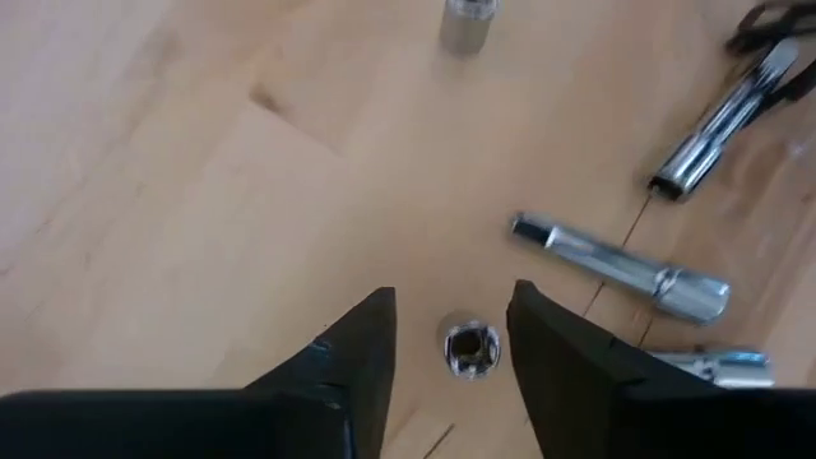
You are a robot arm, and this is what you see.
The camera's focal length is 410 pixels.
Please give the horizontal and the vertical move that line up the jaws with the small upright silver socket at [471, 349]. Report lengths in centimeters.

0.7 centimetres right, 1.6 centimetres down

